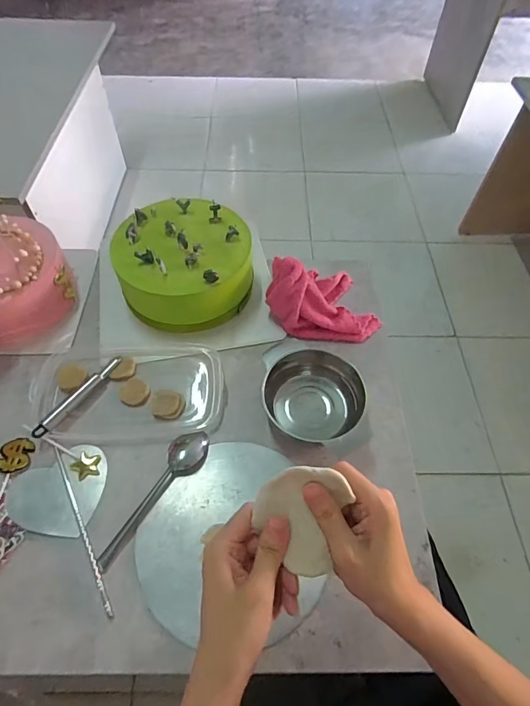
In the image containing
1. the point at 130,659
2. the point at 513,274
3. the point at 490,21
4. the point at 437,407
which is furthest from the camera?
the point at 490,21

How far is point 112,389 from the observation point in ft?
1.771

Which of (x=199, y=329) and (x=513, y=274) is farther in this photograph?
(x=513, y=274)

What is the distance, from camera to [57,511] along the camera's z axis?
0.457 m

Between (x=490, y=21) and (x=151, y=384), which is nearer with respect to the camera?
(x=151, y=384)

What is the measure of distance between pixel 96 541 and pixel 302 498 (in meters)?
0.279

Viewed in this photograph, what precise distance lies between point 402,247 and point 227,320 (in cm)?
104.6

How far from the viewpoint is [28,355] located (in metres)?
0.572

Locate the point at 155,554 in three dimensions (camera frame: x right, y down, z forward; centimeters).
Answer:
(-11.8, 21.8, 44.0)

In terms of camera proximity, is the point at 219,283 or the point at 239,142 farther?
the point at 239,142

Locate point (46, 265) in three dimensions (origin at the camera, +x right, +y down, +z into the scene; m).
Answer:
(-0.300, -0.121, 0.558)

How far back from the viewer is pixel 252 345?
1.941 ft

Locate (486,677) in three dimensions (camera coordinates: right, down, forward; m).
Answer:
(0.144, 0.211, 0.264)

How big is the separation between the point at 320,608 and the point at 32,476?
35.6cm

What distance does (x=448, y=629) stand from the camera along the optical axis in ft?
0.888

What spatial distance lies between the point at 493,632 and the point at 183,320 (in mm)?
881

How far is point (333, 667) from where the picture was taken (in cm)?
39.2

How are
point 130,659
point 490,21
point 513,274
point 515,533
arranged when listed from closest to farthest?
point 130,659 < point 515,533 < point 513,274 < point 490,21

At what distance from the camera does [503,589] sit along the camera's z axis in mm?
856

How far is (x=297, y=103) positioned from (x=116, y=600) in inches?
86.09

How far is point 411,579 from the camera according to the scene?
10.97 inches

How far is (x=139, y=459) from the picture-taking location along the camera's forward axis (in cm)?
49.7

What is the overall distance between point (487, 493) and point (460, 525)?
0.102 metres
